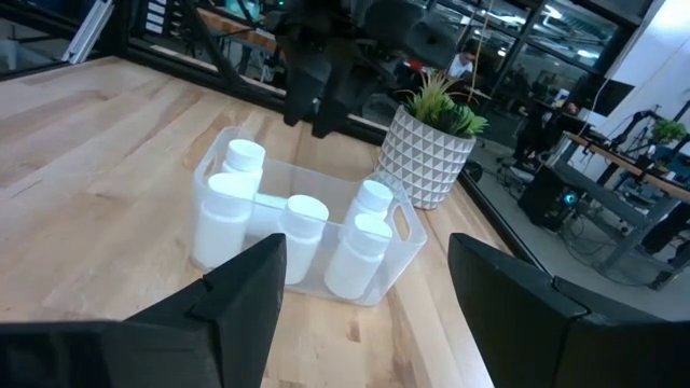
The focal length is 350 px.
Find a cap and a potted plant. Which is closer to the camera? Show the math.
Cap: at (374, 194), depth ≈ 32.4 cm
Potted plant: at (429, 140), depth ≈ 50.2 cm
Comparison: 32.4 < 50.2
Answer: cap
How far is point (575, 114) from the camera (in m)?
3.449
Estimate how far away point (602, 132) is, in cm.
337.0
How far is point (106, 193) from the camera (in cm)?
32.8
